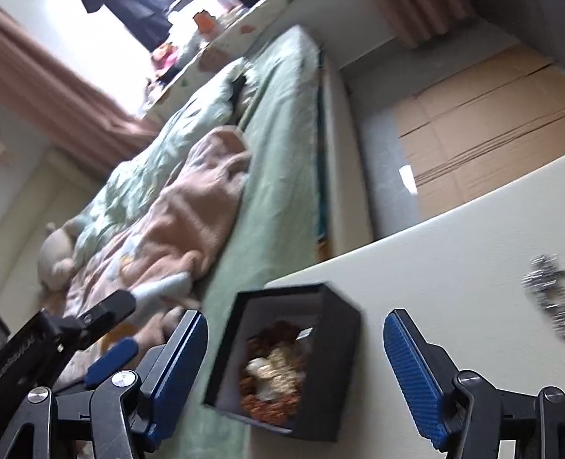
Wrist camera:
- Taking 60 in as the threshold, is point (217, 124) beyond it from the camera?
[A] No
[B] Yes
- [A]
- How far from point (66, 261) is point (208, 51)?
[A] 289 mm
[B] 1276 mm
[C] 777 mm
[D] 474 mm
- [B]
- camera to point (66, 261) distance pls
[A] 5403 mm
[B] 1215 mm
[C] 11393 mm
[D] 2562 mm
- [B]
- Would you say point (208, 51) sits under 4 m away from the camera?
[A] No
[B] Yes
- [B]
